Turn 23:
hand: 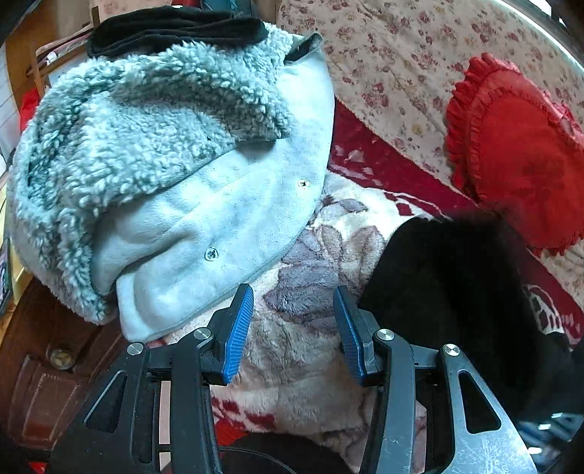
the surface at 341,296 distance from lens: 109 millimeters
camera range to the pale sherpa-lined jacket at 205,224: 174 millimeters
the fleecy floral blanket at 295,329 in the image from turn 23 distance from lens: 177 millimeters
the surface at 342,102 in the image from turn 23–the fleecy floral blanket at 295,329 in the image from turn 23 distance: 399 millimeters
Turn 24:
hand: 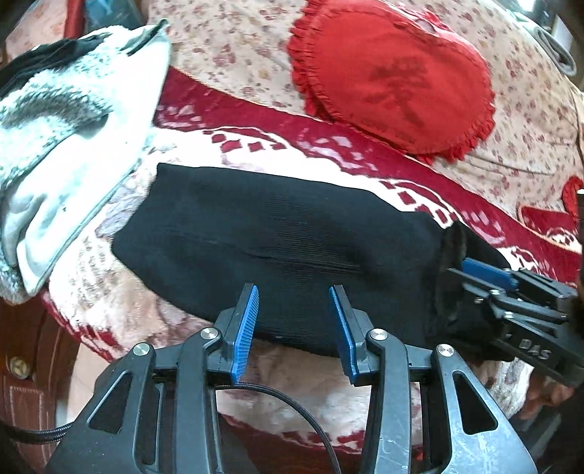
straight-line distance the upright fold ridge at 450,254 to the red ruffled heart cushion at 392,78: 303 millimeters
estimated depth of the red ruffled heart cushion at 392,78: 292 millimeters
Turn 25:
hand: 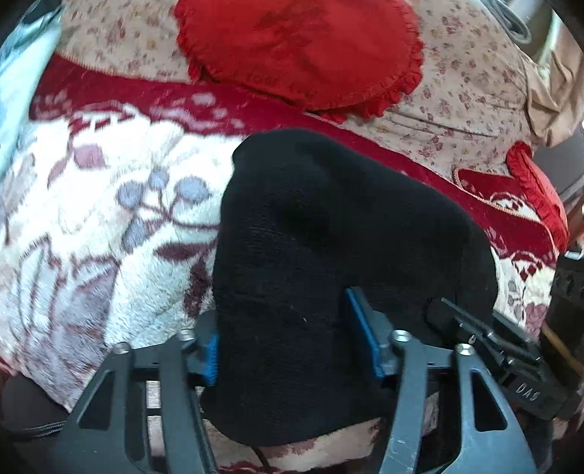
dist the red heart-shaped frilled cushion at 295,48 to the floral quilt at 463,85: 491 millimeters
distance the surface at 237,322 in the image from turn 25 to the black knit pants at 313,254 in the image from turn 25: 48 millimeters
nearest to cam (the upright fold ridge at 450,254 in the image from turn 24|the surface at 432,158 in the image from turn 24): the upright fold ridge at 450,254 in the image from turn 24
